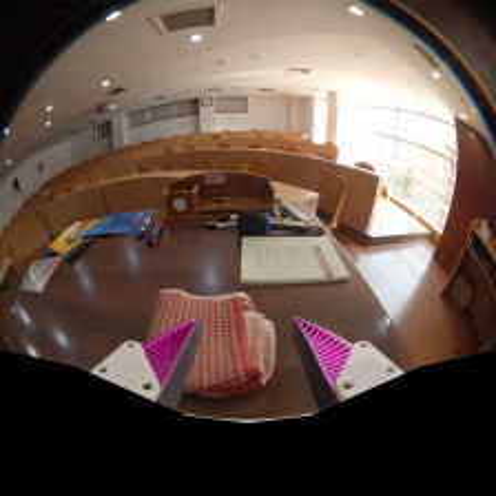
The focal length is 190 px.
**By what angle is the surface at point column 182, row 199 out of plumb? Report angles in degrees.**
12°.

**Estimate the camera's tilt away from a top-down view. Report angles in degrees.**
55°.

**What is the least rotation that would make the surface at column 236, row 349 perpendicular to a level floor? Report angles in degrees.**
49°.

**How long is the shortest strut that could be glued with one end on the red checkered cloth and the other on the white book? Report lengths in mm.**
61 mm.

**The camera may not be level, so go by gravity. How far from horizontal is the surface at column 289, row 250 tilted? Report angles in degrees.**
1°.

